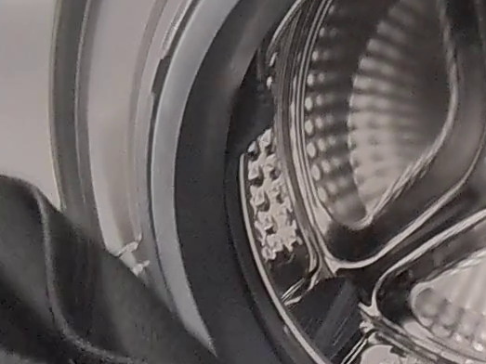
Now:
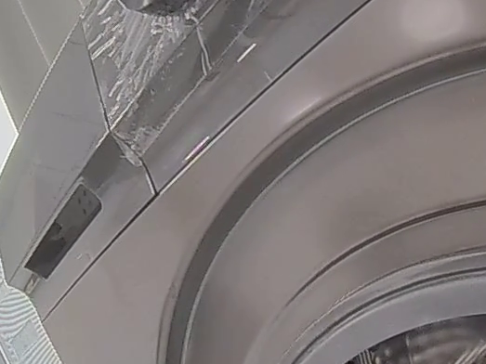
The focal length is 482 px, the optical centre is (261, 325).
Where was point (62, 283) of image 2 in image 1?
out of view
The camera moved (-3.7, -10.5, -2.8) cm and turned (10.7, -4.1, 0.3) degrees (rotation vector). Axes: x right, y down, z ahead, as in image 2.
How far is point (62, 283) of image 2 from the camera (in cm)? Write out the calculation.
Same point in image 1: out of view, so can't triangulate
Depth: about 33.3 cm
